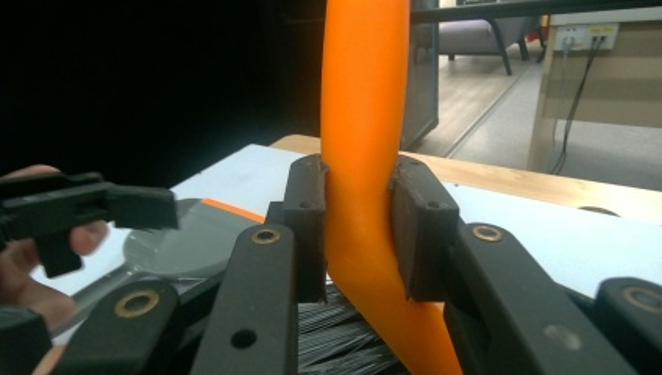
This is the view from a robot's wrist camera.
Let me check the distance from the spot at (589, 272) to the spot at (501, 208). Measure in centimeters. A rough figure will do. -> They're about 11 cm apart.
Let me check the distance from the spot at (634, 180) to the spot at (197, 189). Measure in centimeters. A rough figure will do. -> They're about 147 cm apart.
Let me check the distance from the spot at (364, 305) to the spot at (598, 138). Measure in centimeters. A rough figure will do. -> They're about 182 cm apart.
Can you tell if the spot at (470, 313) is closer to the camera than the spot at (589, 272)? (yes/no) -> Yes.
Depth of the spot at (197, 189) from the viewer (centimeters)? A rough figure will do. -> That's 53 cm.
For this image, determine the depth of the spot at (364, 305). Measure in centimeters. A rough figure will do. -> Roughly 9 cm.
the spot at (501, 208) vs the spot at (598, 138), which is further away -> That's the spot at (598, 138).
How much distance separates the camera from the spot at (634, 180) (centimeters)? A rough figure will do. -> Approximately 121 cm.
